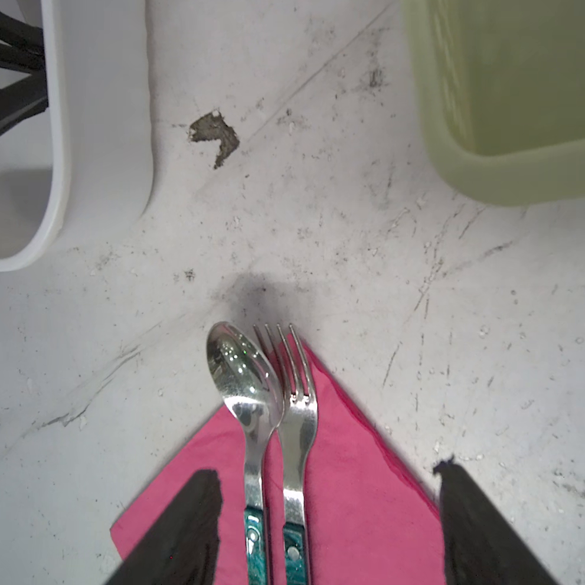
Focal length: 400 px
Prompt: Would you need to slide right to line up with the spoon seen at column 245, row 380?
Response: No

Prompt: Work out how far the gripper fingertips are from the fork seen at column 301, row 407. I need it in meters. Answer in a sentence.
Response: Distance from the claw tips to the fork seen at column 301, row 407 is estimated at 0.109 meters.

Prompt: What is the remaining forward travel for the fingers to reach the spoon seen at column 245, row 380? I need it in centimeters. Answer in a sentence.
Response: Looking down the gripper's axis, the fingertips are behind the spoon seen at column 245, row 380 by 8.6 centimeters.

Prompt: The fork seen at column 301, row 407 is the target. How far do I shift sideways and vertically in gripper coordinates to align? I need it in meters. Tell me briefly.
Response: The gripper should go 0.009 meters left and 0.065 meters down.

